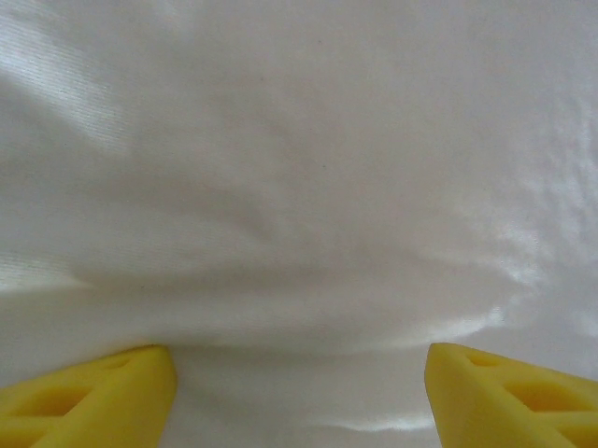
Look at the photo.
Prompt: What depth does the camera see the cloth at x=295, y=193 at? (Unit: m)
Response: 0.101

Prompt: Tell me the horizontal and vertical moves to align the end effector with the cloth. (Unit: m)
Response: left 0.000, then up 0.036

